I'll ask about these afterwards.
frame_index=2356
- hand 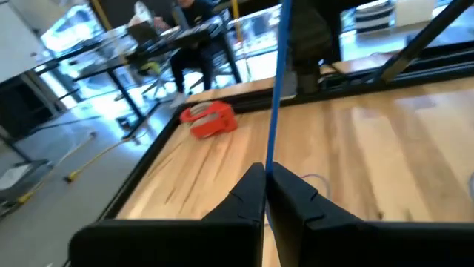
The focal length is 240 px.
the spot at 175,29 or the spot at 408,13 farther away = spot at 408,13
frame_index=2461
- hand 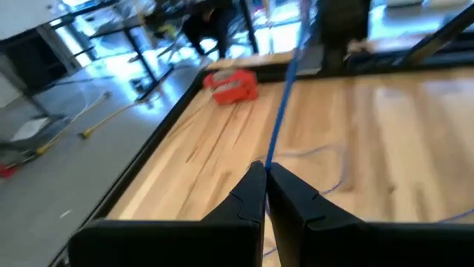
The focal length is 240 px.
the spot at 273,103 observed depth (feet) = 1.8
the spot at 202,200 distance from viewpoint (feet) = 1.3
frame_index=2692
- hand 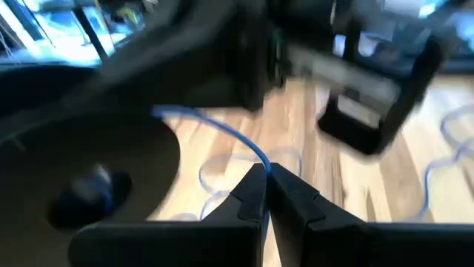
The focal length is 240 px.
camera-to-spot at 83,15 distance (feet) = 7.9
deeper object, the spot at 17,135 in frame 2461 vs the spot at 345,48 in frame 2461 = spot at 17,135 in frame 2461
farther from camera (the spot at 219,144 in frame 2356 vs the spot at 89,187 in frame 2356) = spot at 89,187 in frame 2356
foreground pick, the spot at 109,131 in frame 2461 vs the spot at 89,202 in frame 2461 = spot at 89,202 in frame 2461
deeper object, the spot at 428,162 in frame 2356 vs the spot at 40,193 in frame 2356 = spot at 40,193 in frame 2356
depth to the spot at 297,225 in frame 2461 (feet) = 0.2
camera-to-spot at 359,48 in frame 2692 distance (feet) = 0.3
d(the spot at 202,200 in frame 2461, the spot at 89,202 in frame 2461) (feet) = 5.6
